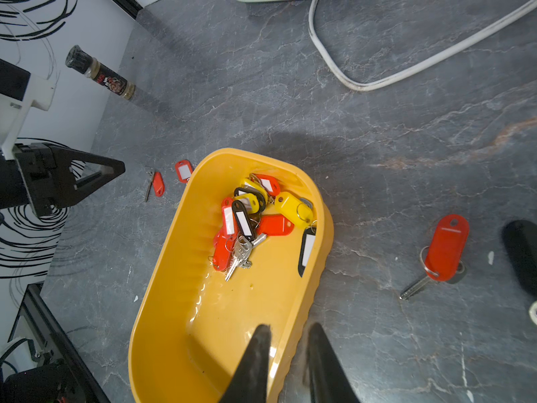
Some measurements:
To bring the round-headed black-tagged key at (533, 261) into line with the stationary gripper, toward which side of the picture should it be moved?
left
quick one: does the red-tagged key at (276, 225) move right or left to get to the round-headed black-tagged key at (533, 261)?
right
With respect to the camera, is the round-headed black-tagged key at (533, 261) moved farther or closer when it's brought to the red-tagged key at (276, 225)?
farther
